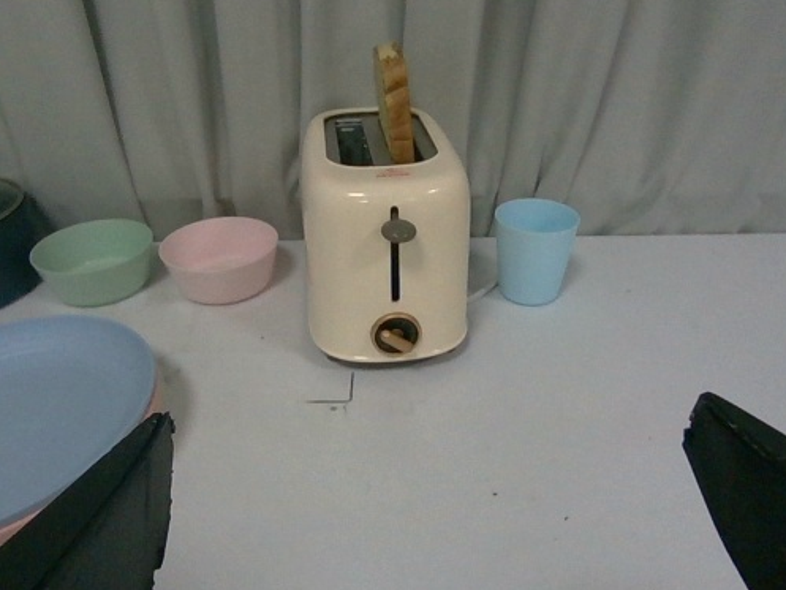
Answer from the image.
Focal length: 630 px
Is the cream toaster more than 8 centimeters in width?
yes
Need to know how long the light blue cup is before moving on. Use centimeters. Round it. Number only.
10
How about the light blue cup, does it exceed 3 centimeters across?
yes
I'm trying to tell which is farther from the camera, the pink bowl at <228, 244> or the light blue cup.
pink bowl
How long is the cream toaster in centimeters? Round it. Number only.
18
